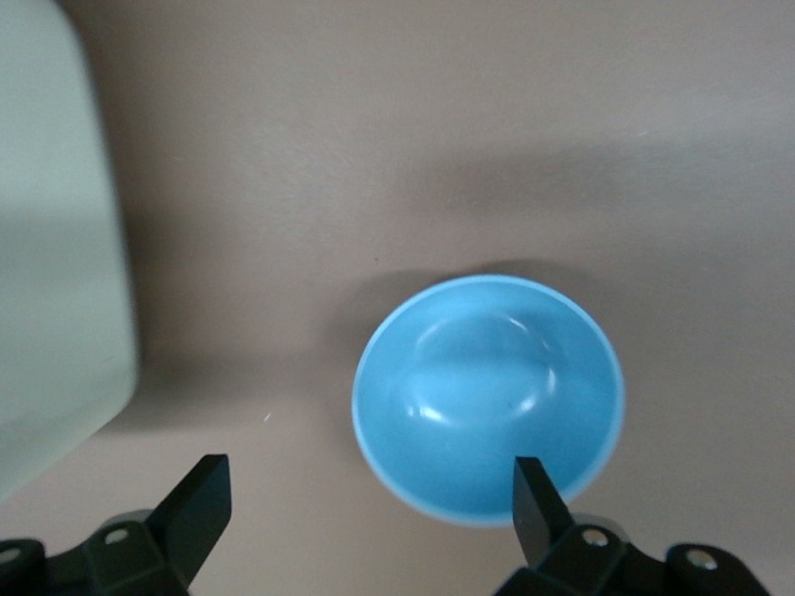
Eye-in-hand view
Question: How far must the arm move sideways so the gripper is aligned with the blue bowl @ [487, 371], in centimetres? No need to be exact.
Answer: 6 centimetres to the right.

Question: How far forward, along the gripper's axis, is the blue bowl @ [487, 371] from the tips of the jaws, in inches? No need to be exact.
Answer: 4 inches.

